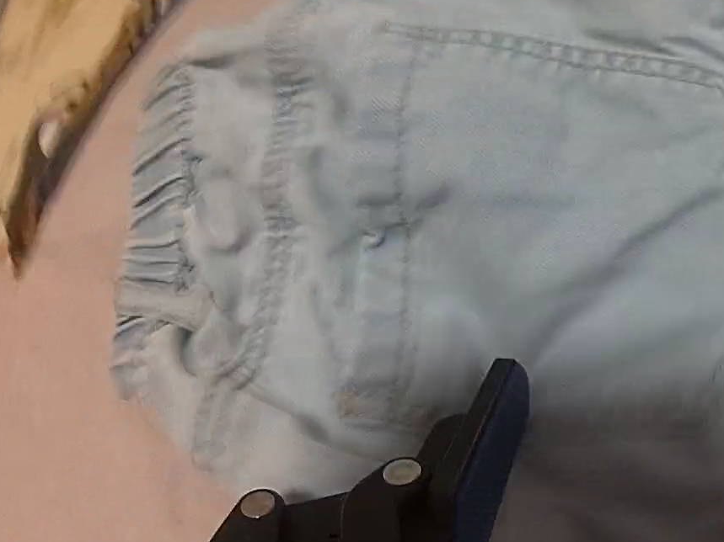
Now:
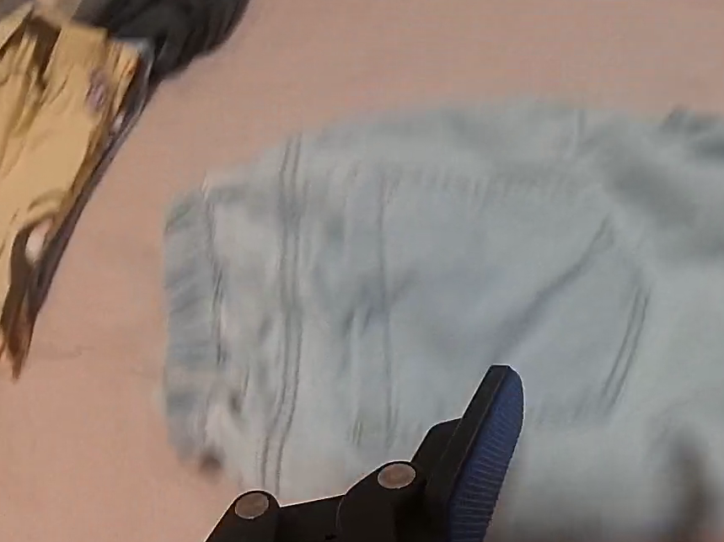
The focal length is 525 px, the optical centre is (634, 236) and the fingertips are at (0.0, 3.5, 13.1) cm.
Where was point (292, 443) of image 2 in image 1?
[256, 394]
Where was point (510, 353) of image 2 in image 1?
[581, 314]
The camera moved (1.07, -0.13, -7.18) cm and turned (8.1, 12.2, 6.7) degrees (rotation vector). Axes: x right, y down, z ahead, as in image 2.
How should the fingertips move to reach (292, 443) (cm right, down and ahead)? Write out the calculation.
Same point in image 1: (256, 394)
Lens distortion: large, but it has little effect on this depth
Without the rotation = (256, 394) rotated by (-8.1, -12.2, -6.7) degrees = (48, 590)
Parallax in x = 48 - 292 = -244 px
Pixels from centre = 48 - 634 = -586 px
Depth = (focal length * move right - pixels from centre * move ahead) / parallax = (525 * 1.07 - (-586) * (-7.18)) / (-244) = (561.75 - 4207.48) / (-244) = -3645.73 / (-244) = 14.9 cm
Right of the camera: about -12.4 cm
Down from the camera: about 7.5 cm
From the fingertips = (right, down, depth) - fingertips = (-12.4, 7.5, 14.9) - (0.0, 3.5, 13.1) = (-12.4, 4.0, 1.8) cm
If I closed now, would that point be between the fingertips? no
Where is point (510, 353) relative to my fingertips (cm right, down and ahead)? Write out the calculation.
Same point in image 1: (581, 314)
Lens distortion: small
Without the rotation = (581, 314) rotated by (-8.1, -12.2, -6.7) degrees = (475, 411)
Parallax in y = 411 - 353 = 58 px
Pixels from centre = 411 - 236 = 175 px
Depth = (focal length * move down - pixels from centre * move ahead) / parallax = (525 * (-0.13) - 175 * (-7.18)) / 58 = (-68.25 - (-1256.5)) / 58 = 1188.25 / 58 = 20.5 cm
Right of the camera: about -5.1 cm
Down from the camera: about 4.8 cm
From the fingertips = (right, down, depth) - fingertips = (-5.1, 4.8, 20.5) - (0.0, 3.5, 13.1) = (-5.1, 1.3, 7.4) cm
If I closed now, would that point be between the fingertips? no
